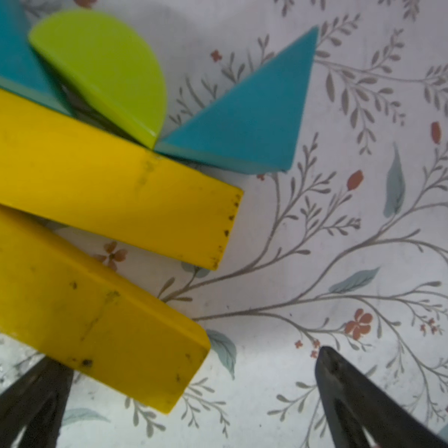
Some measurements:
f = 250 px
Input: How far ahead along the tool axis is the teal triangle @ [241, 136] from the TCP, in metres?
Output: 0.012 m from the fingertips.
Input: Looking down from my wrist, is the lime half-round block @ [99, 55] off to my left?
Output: Yes.
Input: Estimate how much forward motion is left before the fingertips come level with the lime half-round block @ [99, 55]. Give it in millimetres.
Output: About 9 mm along the axis.
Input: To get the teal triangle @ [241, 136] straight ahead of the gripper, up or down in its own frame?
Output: For pointing at the teal triangle @ [241, 136], the required vertical shift in the tool frame is up.
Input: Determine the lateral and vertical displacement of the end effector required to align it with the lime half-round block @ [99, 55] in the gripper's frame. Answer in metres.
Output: Go 0.024 m to the left and 0.094 m up.
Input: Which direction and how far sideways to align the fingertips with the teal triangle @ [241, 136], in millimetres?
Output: Best guess: 13 mm to the right.
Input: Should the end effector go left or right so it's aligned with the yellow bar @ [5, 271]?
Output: Looks like left.
